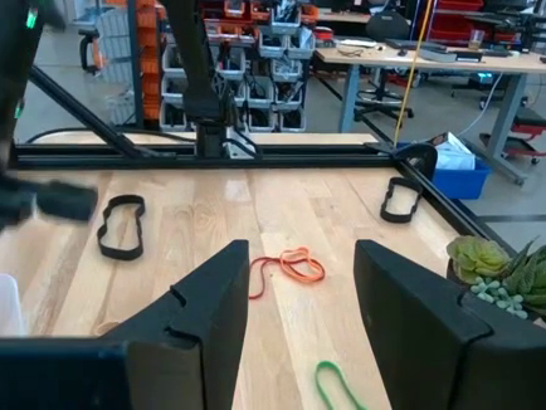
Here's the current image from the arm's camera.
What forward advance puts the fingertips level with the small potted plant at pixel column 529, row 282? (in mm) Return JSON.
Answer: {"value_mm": 232}
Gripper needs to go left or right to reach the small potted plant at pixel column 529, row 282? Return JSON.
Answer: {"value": "right"}
